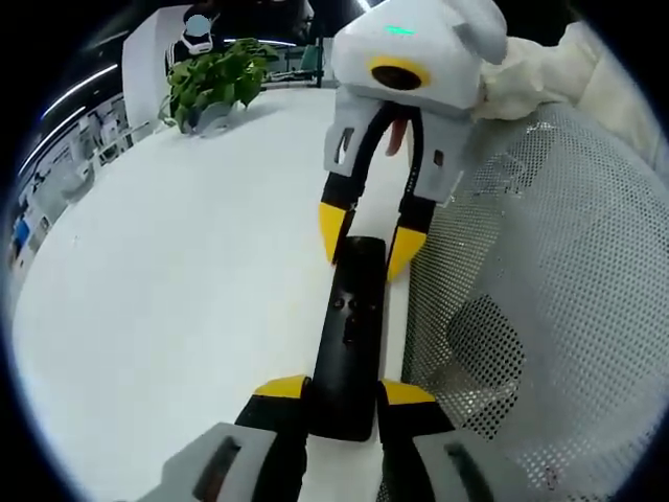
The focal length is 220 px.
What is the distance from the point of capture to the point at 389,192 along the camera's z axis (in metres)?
0.262

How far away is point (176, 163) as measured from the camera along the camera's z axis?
12.20 inches

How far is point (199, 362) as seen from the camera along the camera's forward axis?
12.0cm

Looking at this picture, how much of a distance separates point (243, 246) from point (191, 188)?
172 mm

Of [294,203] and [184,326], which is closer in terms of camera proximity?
[184,326]

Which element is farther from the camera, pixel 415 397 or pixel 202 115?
pixel 202 115

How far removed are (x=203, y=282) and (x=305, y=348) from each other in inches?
4.17

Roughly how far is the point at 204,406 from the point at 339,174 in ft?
0.606

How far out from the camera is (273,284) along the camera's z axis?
16.6 centimetres

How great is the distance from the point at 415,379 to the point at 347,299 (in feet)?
0.251

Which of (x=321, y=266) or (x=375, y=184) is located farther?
(x=375, y=184)

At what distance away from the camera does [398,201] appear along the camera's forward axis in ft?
0.830

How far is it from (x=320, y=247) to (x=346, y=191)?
0.062 m

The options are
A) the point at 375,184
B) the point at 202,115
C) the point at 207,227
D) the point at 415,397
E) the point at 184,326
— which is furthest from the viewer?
the point at 202,115

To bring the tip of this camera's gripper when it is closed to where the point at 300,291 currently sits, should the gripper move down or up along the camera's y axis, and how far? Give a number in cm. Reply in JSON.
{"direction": "up", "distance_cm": 3.4}

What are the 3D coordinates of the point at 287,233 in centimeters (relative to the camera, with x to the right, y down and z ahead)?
(-5.5, -3.4, 20.2)

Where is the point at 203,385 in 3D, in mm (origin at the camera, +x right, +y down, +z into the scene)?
(-96, 78, 111)

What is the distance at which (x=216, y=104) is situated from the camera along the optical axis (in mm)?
367

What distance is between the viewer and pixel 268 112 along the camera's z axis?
544 millimetres

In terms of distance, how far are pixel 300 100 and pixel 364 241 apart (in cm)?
87.0

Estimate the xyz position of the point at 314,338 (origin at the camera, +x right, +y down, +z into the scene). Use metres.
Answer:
(-0.021, 0.046, 0.144)

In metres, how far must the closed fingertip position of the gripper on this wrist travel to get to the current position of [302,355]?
0.029

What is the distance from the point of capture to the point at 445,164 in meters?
0.120

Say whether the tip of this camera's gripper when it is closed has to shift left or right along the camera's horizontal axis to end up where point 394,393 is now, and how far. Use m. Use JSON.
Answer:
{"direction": "right", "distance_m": 0.025}

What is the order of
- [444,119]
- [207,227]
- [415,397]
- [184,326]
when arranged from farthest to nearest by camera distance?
1. [207,227]
2. [184,326]
3. [444,119]
4. [415,397]

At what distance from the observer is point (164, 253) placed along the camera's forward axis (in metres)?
0.174

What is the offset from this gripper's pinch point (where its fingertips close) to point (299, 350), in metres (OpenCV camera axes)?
(-0.028, 0.003, 0.013)
